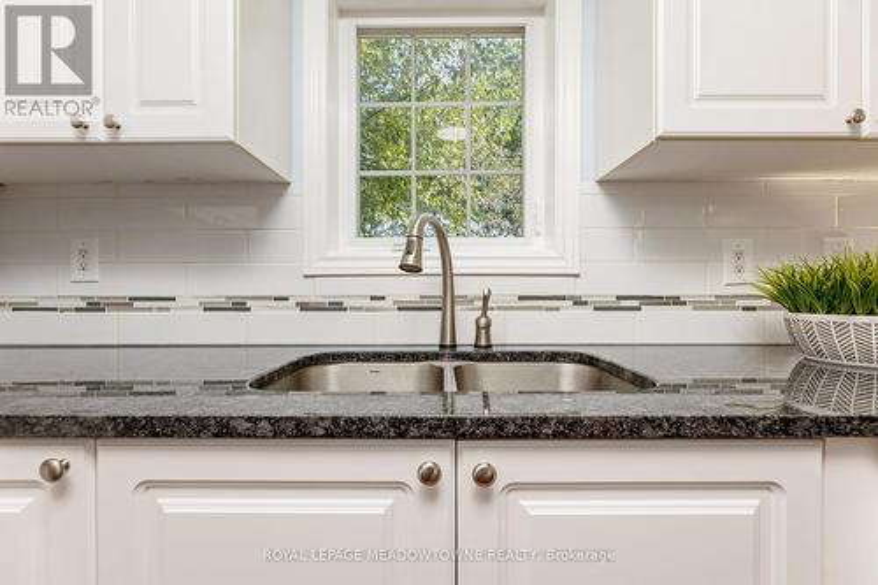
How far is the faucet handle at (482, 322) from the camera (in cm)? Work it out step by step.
Opposite edges: (485, 288), (485, 349)
Physical span ≈ 14.5 cm
Span in pixels = 349 - 288 = 61 px
Focal length ≈ 600 px
Depth = focal length · physical span / span in pixels = 600 · 14.5 / 61 = 142.6 cm
